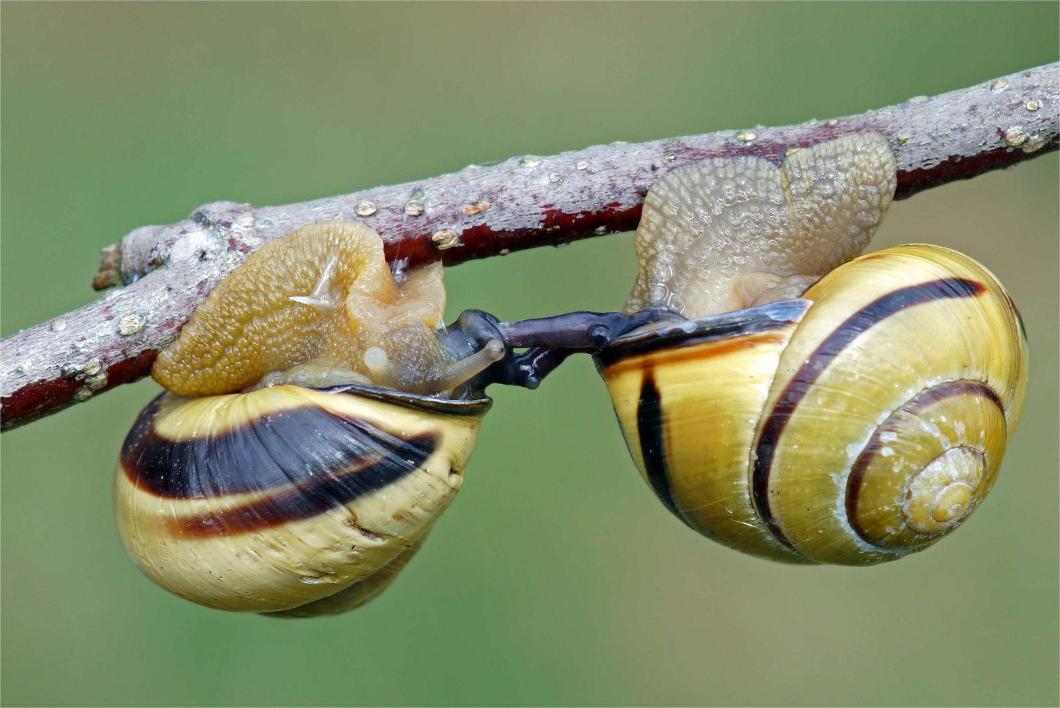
Q: Work out how far the surface at (790, 143) is from the camera's viewpoint. No need to be exact. Write numbers in words.
A: Six centimetres
Q: What distance separates the surface at (934, 478) from the surface at (292, 353)? No need to be exact. Write numbers in words.
A: Three centimetres
Q: Any idea how far the surface at (790, 143) is from the surface at (968, 435)? No need to be exact. Write numbers in words.
A: Two centimetres
Q: Give me the depth of the yellow shell @ (831, 410). No need to be exact. Write numbers in words.
A: Five centimetres
Q: How much distance separates the camera from the surface at (292, 353)? No need to be exact. Write numbers in words.
A: Six centimetres
